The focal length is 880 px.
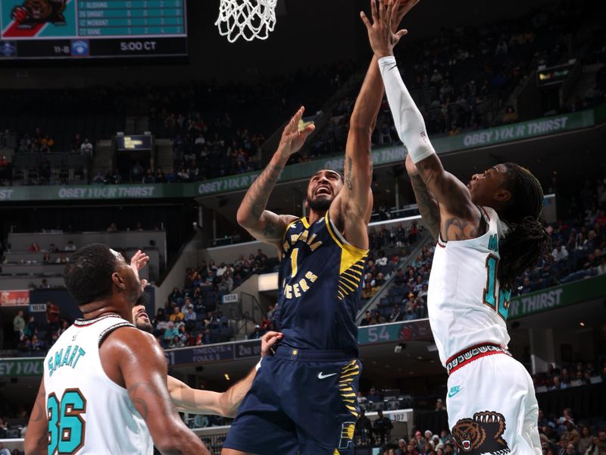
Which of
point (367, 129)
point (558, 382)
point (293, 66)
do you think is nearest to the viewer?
point (367, 129)

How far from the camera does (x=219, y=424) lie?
27.3 metres

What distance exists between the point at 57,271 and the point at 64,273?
3099cm

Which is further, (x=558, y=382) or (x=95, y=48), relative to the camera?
(x=95, y=48)

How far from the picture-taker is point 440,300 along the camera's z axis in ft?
15.9

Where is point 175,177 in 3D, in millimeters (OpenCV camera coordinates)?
(-5388, -2094, 37312)

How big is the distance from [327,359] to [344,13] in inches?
1493

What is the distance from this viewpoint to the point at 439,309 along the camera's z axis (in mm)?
4836

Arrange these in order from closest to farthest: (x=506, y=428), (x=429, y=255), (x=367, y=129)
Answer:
(x=506, y=428)
(x=367, y=129)
(x=429, y=255)

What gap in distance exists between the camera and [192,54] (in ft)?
142

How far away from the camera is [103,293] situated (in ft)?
13.1

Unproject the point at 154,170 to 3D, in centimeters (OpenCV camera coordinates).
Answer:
(-652, -252, 3891)

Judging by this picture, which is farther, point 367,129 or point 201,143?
point 201,143

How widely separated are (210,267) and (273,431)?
30.1m

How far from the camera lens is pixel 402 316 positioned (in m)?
26.0

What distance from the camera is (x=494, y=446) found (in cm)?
450

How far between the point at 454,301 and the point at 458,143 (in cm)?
2701

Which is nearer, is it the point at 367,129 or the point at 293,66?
the point at 367,129

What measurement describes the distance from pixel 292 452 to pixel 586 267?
1927cm

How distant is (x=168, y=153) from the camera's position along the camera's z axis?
39656mm

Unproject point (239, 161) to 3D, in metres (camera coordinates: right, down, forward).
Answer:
(-2.64, -2.76, 36.84)

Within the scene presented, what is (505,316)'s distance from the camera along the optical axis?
202 inches

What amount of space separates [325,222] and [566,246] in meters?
20.9
